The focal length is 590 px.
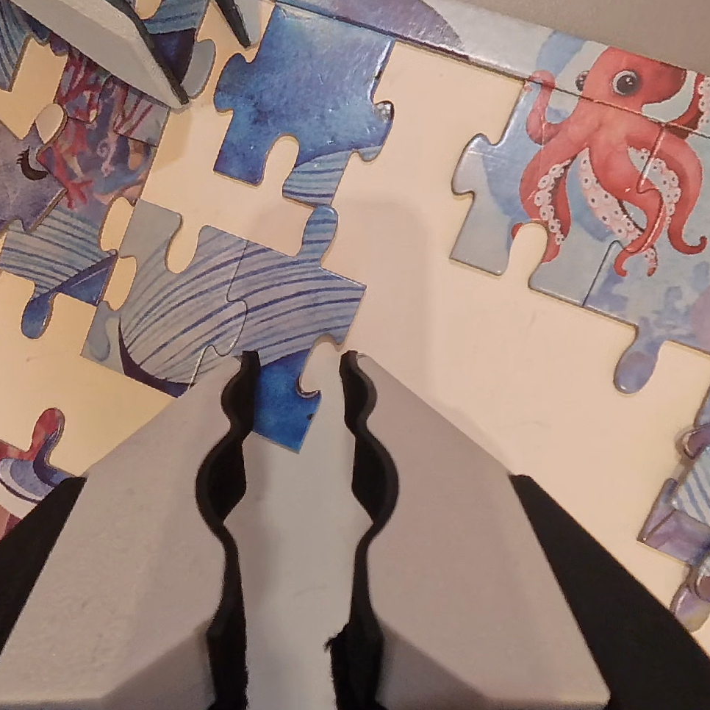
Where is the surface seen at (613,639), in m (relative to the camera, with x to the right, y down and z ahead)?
(0.030, 0.034, 0.069)

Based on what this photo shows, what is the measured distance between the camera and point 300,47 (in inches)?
6.57

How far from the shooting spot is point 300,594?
5.93 inches

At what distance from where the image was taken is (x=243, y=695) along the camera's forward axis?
0.483 feet

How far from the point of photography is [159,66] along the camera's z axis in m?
0.151

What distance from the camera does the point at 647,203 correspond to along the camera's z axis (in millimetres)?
156

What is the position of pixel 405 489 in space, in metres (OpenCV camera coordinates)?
(0.007, 0.021, 0.091)

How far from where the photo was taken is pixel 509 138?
0.160m

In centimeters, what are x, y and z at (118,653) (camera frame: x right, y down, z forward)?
(-2.7, 3.4, 6.1)

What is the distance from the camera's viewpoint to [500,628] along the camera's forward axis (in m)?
0.069

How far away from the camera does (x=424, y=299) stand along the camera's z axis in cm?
15.8

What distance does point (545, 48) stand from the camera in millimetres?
162
